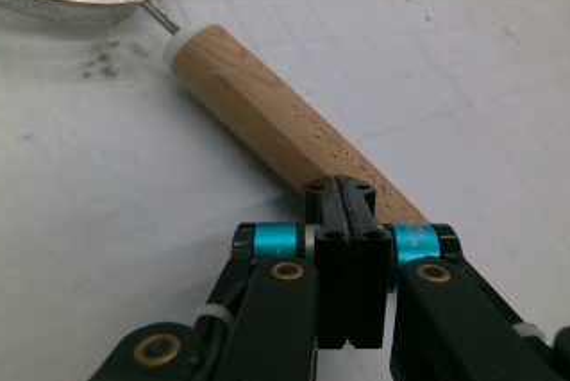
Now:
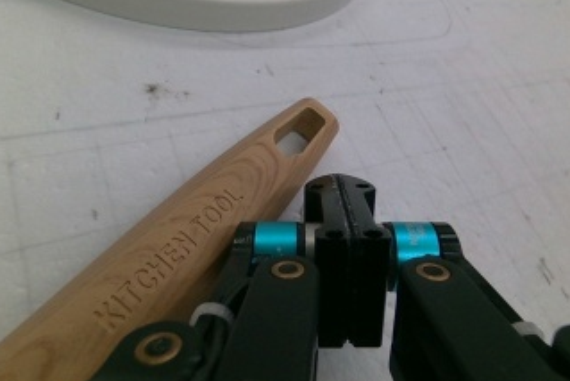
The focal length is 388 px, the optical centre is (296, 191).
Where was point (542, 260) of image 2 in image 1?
[504, 29]
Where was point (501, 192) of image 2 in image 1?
out of view
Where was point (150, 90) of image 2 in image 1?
out of view
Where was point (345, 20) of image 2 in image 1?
out of view
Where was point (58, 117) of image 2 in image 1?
out of view
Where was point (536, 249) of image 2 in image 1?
[501, 25]
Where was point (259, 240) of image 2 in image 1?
on the gripper
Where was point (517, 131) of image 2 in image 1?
out of view
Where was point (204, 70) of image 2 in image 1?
out of view
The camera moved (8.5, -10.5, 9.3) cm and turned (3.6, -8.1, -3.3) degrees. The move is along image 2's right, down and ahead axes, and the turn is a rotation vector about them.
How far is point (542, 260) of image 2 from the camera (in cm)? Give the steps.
Same point in image 1: (504, 29)
Lens distortion: small
With the camera's turn undone = (504, 29) rotated by (-3.6, 8.1, 3.3) degrees = (584, 58)
Parallax in y = 58 - 260 = -202 px
Pixels from centre = 58 - 191 = -133 px
Depth = (focal length · move down - pixels from centre · move ahead) / parallax = (388 · (-10.5) - (-133) · 9.3) / (-202) = (-4074 - (-1236.9)) / (-202) = -2837.1 / (-202) = 14.0 cm
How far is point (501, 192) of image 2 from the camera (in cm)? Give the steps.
Same point in image 1: out of view, so can't triangulate
Depth ≈ 14.9 cm
